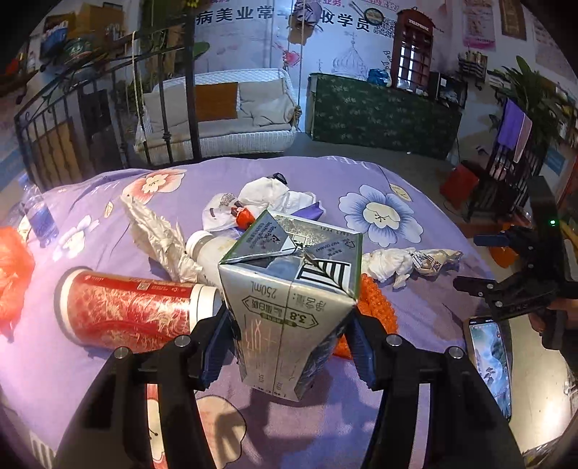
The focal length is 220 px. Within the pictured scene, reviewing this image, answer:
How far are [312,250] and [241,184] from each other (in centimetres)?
32.6

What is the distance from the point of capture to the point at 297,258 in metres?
0.09

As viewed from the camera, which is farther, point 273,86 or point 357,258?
point 273,86

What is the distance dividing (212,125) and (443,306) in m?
1.58

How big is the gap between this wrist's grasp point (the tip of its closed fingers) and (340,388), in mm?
105

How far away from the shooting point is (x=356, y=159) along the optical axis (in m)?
1.83

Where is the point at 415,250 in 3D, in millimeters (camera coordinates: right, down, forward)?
(177, 11, 278)

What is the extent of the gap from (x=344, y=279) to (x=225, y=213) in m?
0.24

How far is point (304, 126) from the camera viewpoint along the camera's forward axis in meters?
2.28

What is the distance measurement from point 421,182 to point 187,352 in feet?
6.72

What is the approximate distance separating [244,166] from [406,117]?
91.01 inches

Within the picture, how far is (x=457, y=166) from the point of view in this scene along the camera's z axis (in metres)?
1.33

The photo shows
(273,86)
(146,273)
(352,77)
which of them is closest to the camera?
(146,273)

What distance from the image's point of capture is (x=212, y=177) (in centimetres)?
39.4

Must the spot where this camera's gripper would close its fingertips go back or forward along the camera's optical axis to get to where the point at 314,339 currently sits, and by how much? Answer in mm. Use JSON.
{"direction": "back", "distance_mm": 43}

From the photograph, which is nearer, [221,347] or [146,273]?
[221,347]

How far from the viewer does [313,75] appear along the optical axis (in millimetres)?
1765

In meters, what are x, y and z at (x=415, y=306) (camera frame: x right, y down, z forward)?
(0.149, 0.076, 0.225)

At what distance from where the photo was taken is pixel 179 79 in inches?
49.93

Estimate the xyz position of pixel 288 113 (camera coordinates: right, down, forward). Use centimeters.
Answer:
(-0.8, -81.6, 123.3)

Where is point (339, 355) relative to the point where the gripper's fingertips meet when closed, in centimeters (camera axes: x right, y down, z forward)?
(4.4, 6.6, 4.6)

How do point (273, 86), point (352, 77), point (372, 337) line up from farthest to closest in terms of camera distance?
point (352, 77) > point (273, 86) > point (372, 337)

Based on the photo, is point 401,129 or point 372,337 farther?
point 401,129

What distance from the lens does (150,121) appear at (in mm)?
1219

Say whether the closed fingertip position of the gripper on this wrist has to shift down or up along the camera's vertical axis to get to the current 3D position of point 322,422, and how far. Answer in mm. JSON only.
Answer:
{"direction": "down", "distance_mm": 109}

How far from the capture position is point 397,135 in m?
2.01

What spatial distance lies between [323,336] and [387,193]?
36.2 centimetres
